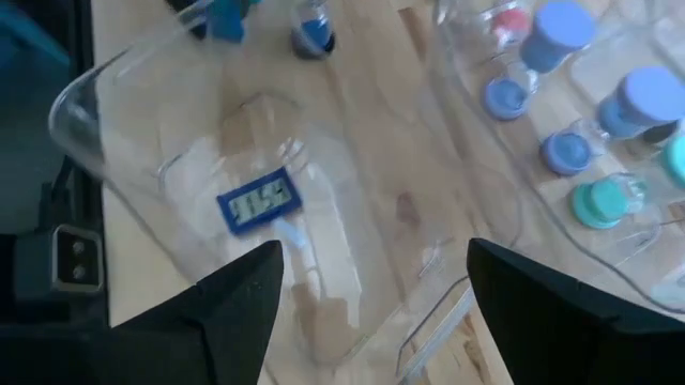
depth to the spot at pixel (326, 125) (meters): 0.326
the spot at pixel (194, 219) z distance from camera (meters): 0.288
distance the spot at pixel (369, 118) to the spot at pixel (65, 151) (meters): 0.265
